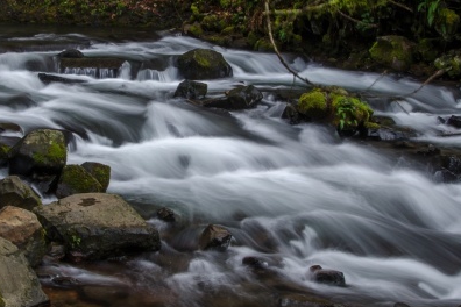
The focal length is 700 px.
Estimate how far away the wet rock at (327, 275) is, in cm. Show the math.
Endpoints: (309, 271), (345, 281)
Physical span ≈ 28.6 cm
Span in pixels = √((345 − 309)² + (281 − 271)²) = 37 px
Distance from the camera = focal length × physical span ÷ span in pixels = 700 × 28.6 ÷ 37 = 541.1 cm
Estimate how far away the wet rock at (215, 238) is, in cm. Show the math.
Endpoints: (199, 238), (233, 238)
Physical span ≈ 27.7 cm
Span in pixels = 233 − 199 = 34 px
Distance from the camera = focal length × physical span ÷ span in pixels = 700 × 27.7 ÷ 34 = 570.3 cm
